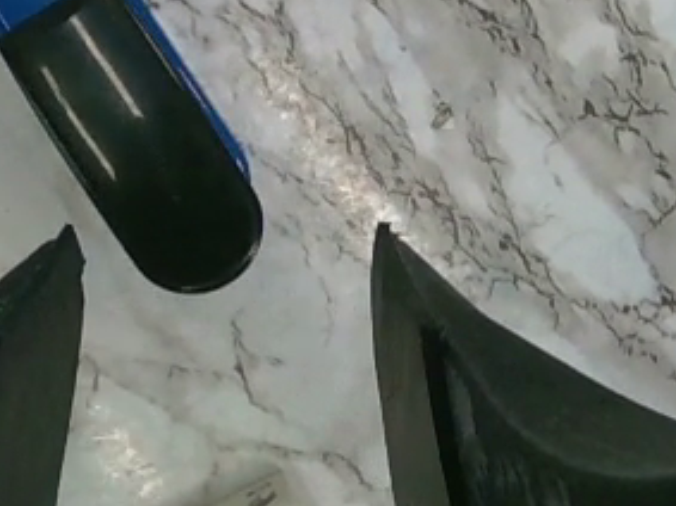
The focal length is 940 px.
How far from the camera would you say pixel (96, 459) is? Answer: approximately 25.7 centimeters
For this image, is the camera closer to pixel (306, 199) or not, when compared with pixel (452, 359)? Answer: nope
distance from camera to pixel (452, 142)? Answer: approximately 25.7 centimeters
From where this photo was taken, how far away is pixel (674, 275)? Answer: approximately 28.6 centimeters
Taking 10 centimeters as the threshold, is pixel (469, 251) beyond it from the camera? Answer: yep
Estimate the distance from the camera to pixel (457, 232). Answer: approximately 26.5 centimeters
Tell me the distance between pixel (674, 275) and pixel (452, 142). Answer: approximately 8.2 centimeters
